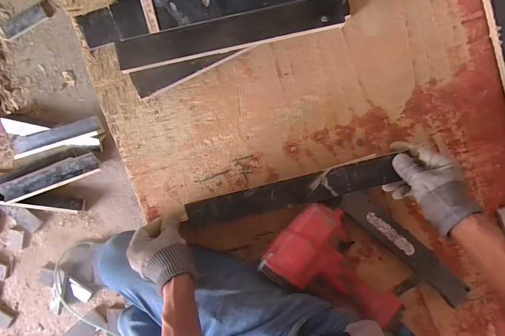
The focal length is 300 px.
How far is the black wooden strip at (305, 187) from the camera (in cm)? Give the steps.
Edge pixels: (188, 218), (393, 168)
True size: about 34.7 cm
Apparent size = sqrt((393 - 188)^2 + (218 - 168)^2) = 211 px
Depth = focal length * true size / apparent size = 300 * 34.7 / 211 = 49.3 cm
